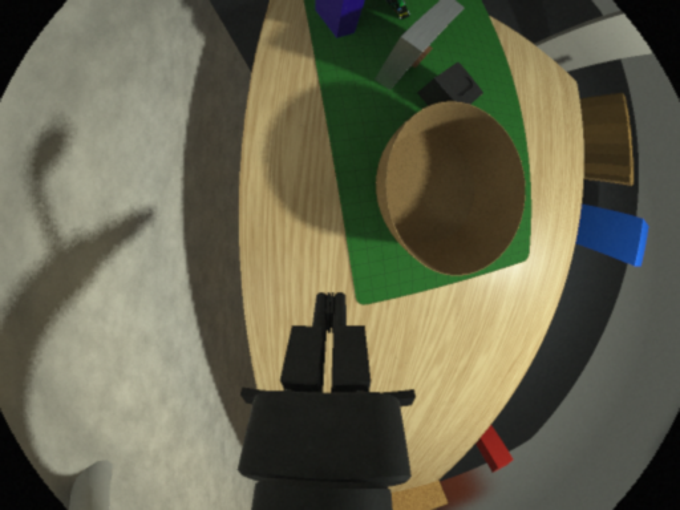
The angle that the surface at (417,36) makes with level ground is 0 degrees.
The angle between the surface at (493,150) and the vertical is 8 degrees.
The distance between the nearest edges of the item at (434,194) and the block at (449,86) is 1.1 cm.
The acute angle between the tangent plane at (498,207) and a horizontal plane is 81 degrees.
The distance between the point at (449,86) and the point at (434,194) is 17.6 cm.
